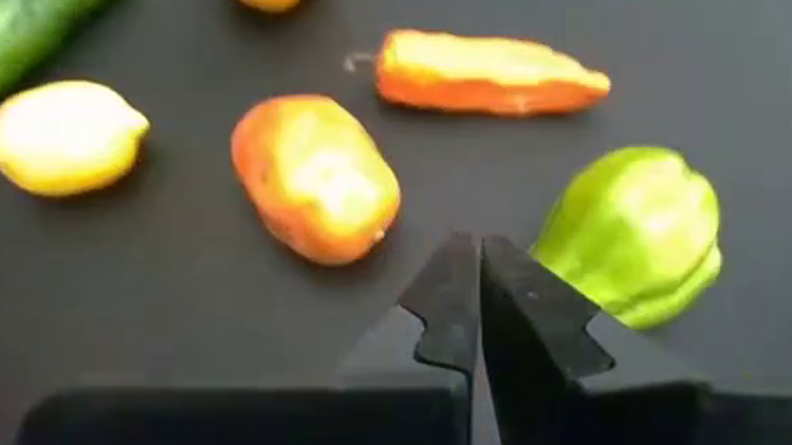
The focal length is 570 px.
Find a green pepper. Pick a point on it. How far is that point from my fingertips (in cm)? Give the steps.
Where the fingertips would meet: at (485, 253), depth ≈ 10.9 cm
Green pepper: at (635, 233), depth ≈ 22.1 cm
Ahead = object depth - fingertip depth = 22.1 - 10.9 = 11.2 cm
Right of the fingertips ≈ 6.9 cm
Down from the fingertips ≈ 1.2 cm
Total distance = sqrt(ahead^2 + right^2 + down^2) = sqrt(11.2^2 + 6.9^2 + 1.2^2) = 13.2 cm
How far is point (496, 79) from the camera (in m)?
0.30
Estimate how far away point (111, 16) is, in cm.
35.6
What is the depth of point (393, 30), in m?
0.35
